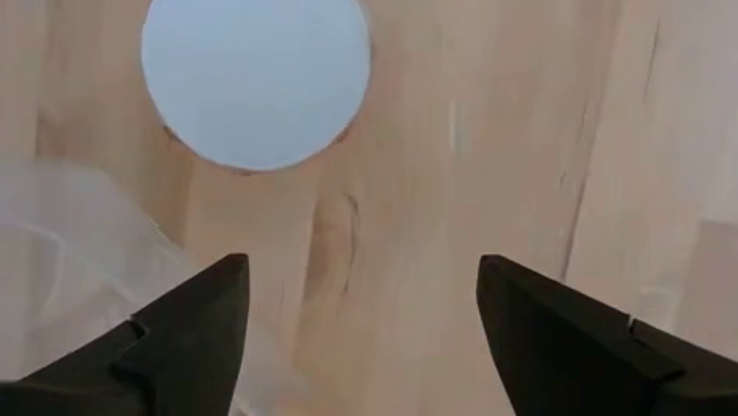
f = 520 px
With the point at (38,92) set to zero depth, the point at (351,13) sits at -53 millimetres.
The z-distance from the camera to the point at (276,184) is 169 millimetres.
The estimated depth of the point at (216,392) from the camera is 82 millimetres.
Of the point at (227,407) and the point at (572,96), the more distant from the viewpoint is the point at (572,96).
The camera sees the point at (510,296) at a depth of 95 millimetres.
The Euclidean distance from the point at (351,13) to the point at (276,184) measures 81 millimetres.
